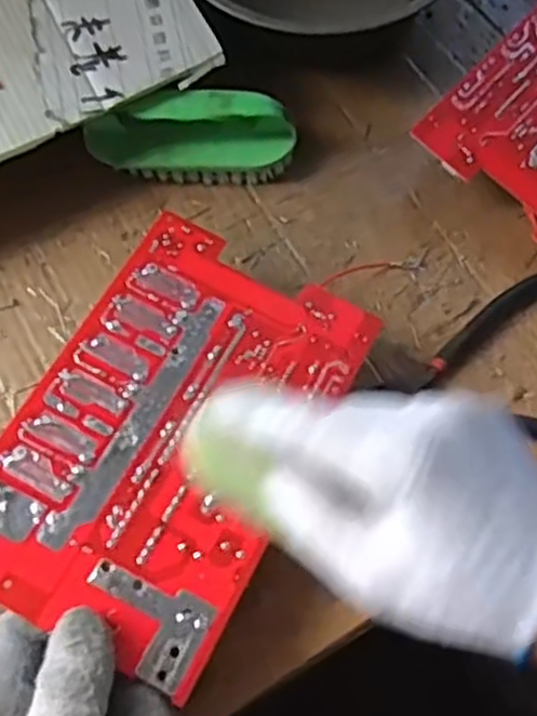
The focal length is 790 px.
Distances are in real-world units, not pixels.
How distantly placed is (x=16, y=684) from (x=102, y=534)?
65mm

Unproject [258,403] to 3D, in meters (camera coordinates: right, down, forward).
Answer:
(-0.004, 0.018, 0.306)

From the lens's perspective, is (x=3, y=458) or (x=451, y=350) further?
(x=451, y=350)

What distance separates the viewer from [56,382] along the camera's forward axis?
1.233ft

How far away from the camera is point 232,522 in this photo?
1.169 feet

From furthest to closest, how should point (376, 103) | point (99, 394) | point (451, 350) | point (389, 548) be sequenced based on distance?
1. point (376, 103)
2. point (451, 350)
3. point (99, 394)
4. point (389, 548)

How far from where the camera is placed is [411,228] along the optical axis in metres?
0.465

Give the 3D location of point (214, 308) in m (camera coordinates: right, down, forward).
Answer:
(-0.027, -0.025, 0.397)

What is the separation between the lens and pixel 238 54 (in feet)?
1.669

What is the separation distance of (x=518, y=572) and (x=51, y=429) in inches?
8.33

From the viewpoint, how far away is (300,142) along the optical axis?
0.488 meters

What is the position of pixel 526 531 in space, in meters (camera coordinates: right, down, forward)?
(0.093, 0.062, 0.282)

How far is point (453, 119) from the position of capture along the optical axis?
44.4 cm

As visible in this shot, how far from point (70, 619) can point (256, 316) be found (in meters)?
0.161

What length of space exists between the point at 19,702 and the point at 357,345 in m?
0.212

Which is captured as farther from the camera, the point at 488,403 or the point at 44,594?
the point at 44,594

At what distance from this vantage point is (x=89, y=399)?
0.374 metres

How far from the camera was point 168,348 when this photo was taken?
0.386 metres

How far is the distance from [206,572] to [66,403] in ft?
0.330

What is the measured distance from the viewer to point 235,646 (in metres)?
0.375

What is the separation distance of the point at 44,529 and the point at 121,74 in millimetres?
253

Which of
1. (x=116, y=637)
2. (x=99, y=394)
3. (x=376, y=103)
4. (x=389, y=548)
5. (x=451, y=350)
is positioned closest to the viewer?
(x=389, y=548)

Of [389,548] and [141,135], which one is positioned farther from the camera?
[141,135]
